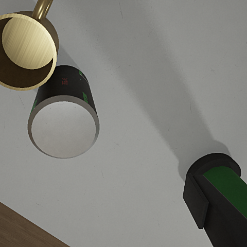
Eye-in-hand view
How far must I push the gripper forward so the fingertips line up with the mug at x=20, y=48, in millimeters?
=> In the gripper's forward direction, the gap from the tips to the mug at x=20, y=48 measures 229 millimeters.
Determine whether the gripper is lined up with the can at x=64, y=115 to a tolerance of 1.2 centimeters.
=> nope
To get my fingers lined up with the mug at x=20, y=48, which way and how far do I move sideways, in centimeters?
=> The left/right displacement of the mug at x=20, y=48 relative to the tool tip is 8 centimeters left.
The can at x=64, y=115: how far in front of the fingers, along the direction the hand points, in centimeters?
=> For the fingertips to be even with the can at x=64, y=115, the arm must advance 12 centimeters.
